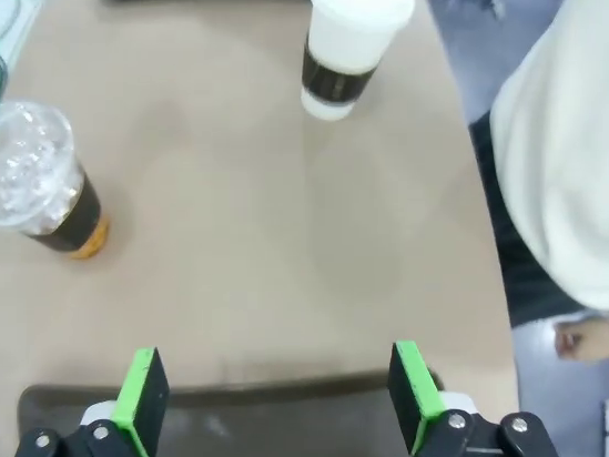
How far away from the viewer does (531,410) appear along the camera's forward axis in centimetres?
125.9

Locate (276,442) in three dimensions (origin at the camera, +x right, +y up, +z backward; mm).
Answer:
(-25, -186, -316)

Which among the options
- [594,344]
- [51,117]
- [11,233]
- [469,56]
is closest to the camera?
[51,117]

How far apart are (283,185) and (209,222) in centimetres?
8.3

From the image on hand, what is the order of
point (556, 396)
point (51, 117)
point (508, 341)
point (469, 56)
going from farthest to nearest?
point (469, 56)
point (556, 396)
point (508, 341)
point (51, 117)

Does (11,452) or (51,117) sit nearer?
(51,117)

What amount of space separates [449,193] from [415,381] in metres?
0.360

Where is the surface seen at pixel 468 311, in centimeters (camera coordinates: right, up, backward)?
(17.0, -8.6, -38.6)

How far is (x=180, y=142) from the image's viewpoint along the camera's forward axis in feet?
1.310

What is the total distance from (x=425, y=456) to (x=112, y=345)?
325mm

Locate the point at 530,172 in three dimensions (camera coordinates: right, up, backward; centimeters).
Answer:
(26.8, 6.7, -42.1)

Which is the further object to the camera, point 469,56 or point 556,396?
point 469,56

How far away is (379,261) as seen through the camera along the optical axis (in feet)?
1.279

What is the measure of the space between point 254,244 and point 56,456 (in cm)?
31.2

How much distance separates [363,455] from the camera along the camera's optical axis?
12.65 inches

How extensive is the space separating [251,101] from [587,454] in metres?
1.890

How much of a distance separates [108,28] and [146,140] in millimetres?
199

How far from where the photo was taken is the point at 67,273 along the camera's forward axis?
0.338 meters

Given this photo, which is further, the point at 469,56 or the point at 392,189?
the point at 469,56

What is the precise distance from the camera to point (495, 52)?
1.830 metres

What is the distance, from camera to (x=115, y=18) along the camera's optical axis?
0.444 m

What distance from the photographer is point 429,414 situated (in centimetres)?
9.1

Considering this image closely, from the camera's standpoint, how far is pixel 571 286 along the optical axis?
0.428 m
